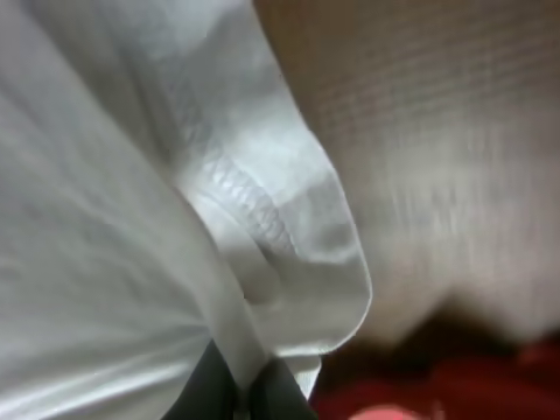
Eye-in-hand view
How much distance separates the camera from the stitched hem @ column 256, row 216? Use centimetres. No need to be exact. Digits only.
8
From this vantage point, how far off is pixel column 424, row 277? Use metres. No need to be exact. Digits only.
0.10
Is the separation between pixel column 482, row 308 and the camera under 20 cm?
yes
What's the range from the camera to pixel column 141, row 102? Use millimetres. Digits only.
64
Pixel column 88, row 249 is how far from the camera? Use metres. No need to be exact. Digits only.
0.08
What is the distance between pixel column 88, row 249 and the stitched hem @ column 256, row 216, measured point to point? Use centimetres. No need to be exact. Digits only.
4
